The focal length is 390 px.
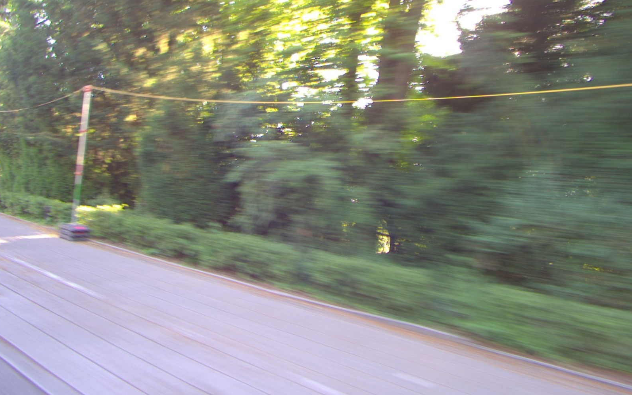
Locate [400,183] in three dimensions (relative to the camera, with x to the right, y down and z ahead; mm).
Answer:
(1713, -278, 7978)

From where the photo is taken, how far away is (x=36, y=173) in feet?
41.1

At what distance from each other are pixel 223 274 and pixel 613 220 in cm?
579

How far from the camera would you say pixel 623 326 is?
396 cm

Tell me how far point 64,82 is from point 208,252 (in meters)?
8.83

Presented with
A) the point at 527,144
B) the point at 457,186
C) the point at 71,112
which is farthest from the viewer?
the point at 71,112

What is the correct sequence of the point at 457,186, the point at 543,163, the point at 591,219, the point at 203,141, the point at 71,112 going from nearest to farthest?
1. the point at 591,219
2. the point at 543,163
3. the point at 457,186
4. the point at 203,141
5. the point at 71,112

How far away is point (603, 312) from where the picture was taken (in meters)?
4.80

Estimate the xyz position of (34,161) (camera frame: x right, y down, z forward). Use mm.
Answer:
(-9154, -1133, 12596)

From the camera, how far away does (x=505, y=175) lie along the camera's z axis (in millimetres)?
6172

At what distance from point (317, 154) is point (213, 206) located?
2756mm

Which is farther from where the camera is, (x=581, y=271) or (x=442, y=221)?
(x=442, y=221)

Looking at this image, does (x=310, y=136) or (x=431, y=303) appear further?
(x=310, y=136)

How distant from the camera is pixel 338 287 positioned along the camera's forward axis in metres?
6.26

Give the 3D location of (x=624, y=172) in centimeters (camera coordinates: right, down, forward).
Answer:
(371, -28, 482)

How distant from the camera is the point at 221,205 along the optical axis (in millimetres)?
9094

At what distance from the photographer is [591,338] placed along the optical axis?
4594mm

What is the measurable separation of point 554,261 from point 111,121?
455 inches

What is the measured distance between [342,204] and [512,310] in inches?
146

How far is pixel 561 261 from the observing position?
18.1 ft

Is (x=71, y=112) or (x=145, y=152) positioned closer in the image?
(x=145, y=152)

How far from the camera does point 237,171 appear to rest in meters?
8.55

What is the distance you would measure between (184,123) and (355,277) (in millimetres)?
5655
